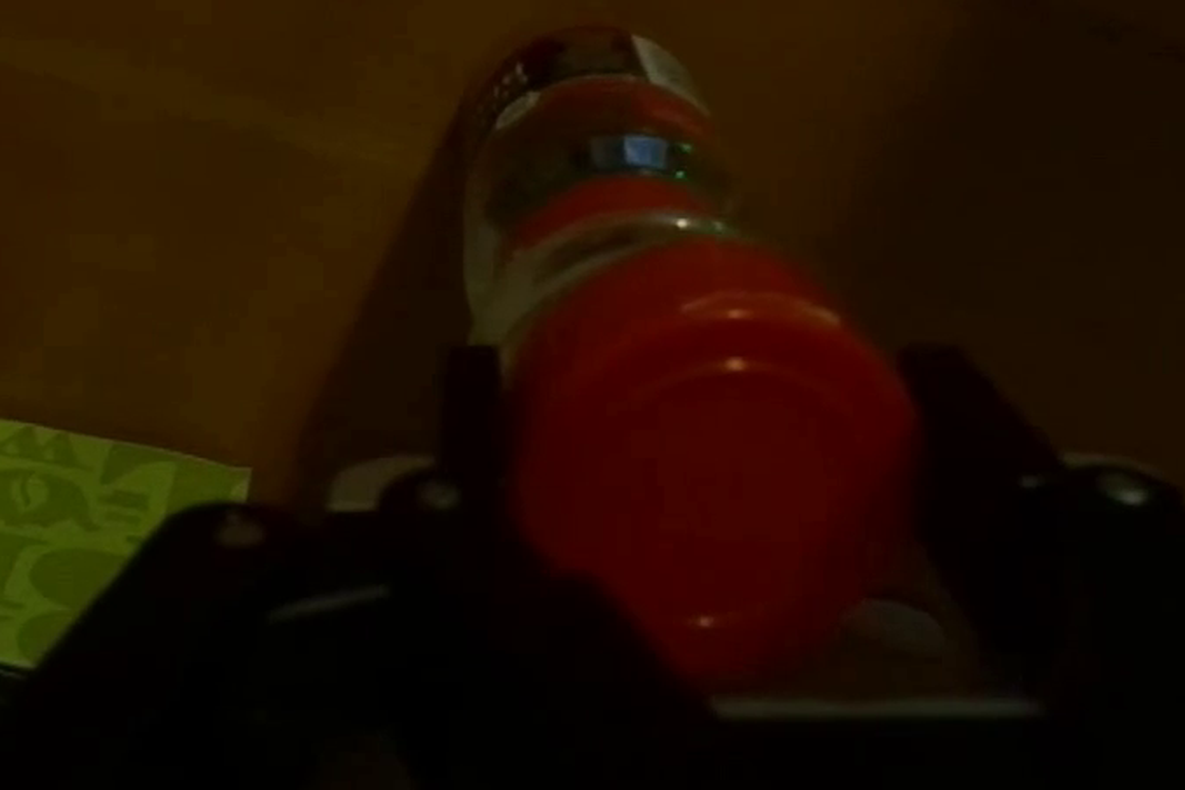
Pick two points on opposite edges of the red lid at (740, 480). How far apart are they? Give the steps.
Physical size ≈ 5.1 cm
Opposite edges: (560, 300), (858, 598)
Size in pixels = sqrt((858 - 560)^2 + (598 - 300)^2) = 421 px
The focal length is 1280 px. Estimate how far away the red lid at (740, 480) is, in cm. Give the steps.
Depth = focal length * physical size / size in pixels = 1280 * 5.1 / 421 = 15.5 cm
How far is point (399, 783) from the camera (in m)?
0.358
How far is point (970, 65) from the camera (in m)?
0.286
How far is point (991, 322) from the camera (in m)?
0.312
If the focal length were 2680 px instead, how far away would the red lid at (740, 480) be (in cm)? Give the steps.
Depth = focal length * physical size / size in pixels = 2680 * 5.1 / 421 = 32.5 cm
